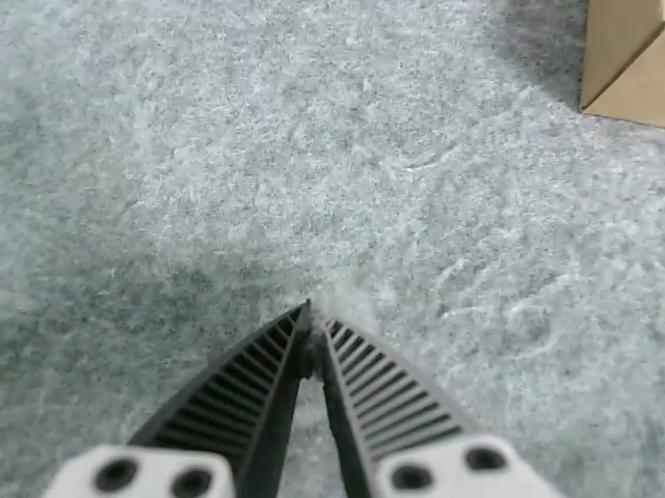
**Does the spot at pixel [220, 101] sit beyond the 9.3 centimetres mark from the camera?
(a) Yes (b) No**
a

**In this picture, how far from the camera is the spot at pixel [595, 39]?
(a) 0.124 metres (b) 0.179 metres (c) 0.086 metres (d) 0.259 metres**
b

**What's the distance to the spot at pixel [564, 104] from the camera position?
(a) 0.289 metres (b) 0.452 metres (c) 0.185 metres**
c

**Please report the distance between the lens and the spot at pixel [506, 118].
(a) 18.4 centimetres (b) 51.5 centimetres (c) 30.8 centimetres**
a

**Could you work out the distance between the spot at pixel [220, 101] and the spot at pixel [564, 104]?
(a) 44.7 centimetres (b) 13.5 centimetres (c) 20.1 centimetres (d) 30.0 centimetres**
b

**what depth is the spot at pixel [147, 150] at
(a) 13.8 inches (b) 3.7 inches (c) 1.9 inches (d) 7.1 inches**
d

